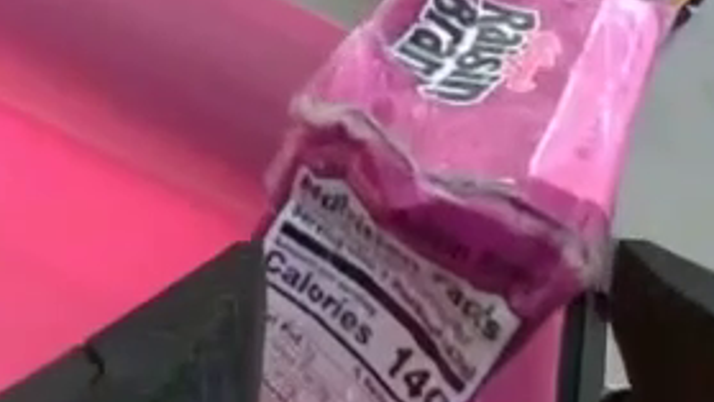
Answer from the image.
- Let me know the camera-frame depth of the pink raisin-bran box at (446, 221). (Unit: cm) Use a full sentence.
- The camera is separated from the pink raisin-bran box at (446, 221) by 10.3 cm.
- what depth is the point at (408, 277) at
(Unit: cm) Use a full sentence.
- Looking through the camera, the point at (408, 277) is about 11.0 cm away.
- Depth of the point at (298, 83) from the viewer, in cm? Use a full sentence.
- The point at (298, 83) has a depth from the camera of 21.3 cm.
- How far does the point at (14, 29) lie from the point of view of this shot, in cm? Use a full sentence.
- Measured from the camera, the point at (14, 29) is 22.5 cm away.
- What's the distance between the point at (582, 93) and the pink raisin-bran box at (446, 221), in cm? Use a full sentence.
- The straight-line distance between the point at (582, 93) and the pink raisin-bran box at (446, 221) is 2.9 cm.
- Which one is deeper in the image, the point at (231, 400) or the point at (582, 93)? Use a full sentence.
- Checking the point at (582, 93) against the point at (231, 400), the farther from the camera turns out to be the point at (582, 93).
